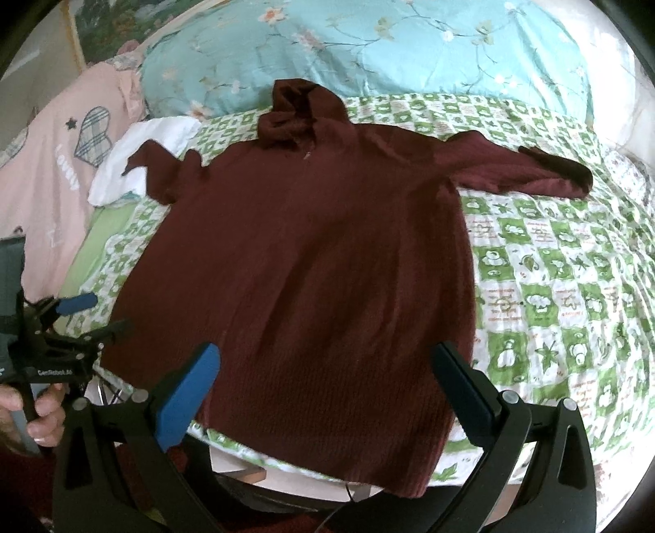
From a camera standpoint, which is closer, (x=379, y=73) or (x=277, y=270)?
(x=277, y=270)

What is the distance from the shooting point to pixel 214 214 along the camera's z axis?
0.316 meters

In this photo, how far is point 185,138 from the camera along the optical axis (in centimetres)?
53.3

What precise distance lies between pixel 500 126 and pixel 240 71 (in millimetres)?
642

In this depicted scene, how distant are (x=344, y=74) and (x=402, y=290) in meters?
0.544

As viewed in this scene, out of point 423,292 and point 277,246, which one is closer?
point 423,292

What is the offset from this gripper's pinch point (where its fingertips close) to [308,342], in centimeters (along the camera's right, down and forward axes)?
(-1.4, 1.9, 7.0)

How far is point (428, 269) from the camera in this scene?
221 mm

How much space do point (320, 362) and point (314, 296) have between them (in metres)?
0.060

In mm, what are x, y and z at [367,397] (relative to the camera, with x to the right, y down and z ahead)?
(31, 89, 164)

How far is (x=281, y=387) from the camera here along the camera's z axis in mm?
178

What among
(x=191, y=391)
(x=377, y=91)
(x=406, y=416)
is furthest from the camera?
(x=377, y=91)

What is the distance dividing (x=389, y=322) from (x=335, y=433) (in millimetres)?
95

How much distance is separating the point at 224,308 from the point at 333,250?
121 millimetres

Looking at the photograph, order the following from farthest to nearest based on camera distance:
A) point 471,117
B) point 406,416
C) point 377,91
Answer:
point 377,91
point 471,117
point 406,416

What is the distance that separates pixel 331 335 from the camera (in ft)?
0.653

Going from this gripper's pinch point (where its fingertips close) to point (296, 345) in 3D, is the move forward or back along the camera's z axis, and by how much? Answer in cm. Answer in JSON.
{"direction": "forward", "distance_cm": 6.9}

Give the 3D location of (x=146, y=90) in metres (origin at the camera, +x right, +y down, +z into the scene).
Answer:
(-0.610, -0.624, 0.530)

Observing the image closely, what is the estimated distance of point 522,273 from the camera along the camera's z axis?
0.669 feet

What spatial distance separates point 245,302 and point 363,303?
0.108m

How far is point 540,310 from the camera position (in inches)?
6.89

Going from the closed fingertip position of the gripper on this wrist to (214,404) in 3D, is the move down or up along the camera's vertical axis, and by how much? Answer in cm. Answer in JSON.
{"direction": "down", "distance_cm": 7.3}

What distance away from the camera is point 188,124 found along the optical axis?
537 millimetres

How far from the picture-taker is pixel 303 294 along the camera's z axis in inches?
8.86

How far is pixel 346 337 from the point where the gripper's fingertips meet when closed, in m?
0.068

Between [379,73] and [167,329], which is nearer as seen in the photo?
[167,329]

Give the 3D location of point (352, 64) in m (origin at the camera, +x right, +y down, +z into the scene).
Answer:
(0.065, -0.486, 0.444)
